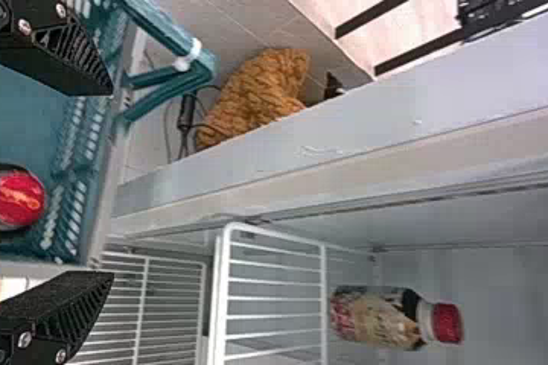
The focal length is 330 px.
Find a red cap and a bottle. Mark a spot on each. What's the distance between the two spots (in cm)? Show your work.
Red cap: pixel (448, 318), depth: about 32.2 cm
Bottle: pixel (382, 315), depth: about 34.9 cm
Gap in the image plane: about 5.3 cm
Depth gap = 34.9 - 32.2 = 2.7 cm
Distance = sqrt(gap in the image plane^2 + depth gap^2) = sqrt(5.3^2 + 2.7^2) = 5.9 cm
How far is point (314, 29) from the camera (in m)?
1.05
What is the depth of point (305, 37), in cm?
108.2
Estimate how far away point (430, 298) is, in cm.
47.2
